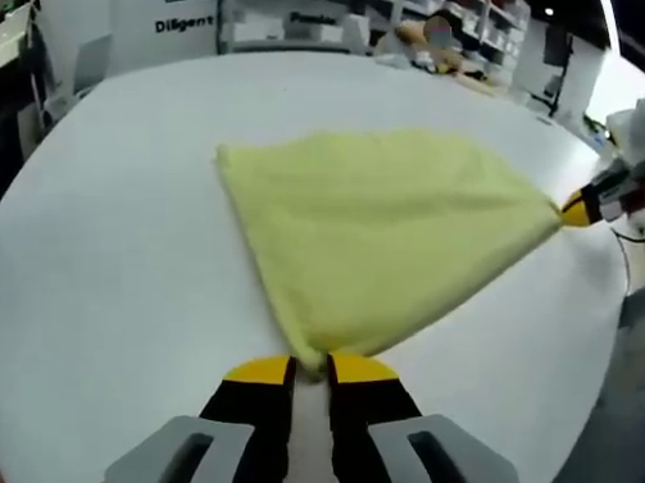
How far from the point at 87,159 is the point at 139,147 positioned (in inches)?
3.13

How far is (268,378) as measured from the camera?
88mm

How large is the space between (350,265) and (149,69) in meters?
0.918

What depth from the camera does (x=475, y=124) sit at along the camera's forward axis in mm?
466

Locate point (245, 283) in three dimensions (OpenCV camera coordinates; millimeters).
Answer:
(-45, 25, 155)

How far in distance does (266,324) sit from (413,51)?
58.82 inches

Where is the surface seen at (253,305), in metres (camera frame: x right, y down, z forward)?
(-0.038, 0.036, 0.146)

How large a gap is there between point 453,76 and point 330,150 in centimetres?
116.2

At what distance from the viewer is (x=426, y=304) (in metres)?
0.152

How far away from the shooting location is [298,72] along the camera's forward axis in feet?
1.859

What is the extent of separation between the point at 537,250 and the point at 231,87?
0.536 meters

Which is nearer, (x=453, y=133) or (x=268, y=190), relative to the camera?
(x=268, y=190)

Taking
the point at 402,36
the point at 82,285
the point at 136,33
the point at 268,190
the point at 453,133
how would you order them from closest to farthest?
1. the point at 82,285
2. the point at 268,190
3. the point at 453,133
4. the point at 402,36
5. the point at 136,33

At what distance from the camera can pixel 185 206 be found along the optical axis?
19.5 centimetres

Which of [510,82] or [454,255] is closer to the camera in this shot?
[454,255]

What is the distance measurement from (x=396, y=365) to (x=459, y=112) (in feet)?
1.954

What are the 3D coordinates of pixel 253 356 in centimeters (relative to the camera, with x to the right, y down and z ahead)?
(-3.4, 5.9, 12.6)

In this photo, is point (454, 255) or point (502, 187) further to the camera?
point (502, 187)

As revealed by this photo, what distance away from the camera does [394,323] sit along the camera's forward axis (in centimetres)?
14.1

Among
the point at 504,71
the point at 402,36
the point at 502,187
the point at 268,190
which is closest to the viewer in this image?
the point at 268,190

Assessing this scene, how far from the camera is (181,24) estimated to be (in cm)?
155.2

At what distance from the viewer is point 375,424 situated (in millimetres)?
63

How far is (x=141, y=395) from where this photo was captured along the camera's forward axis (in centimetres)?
9.8
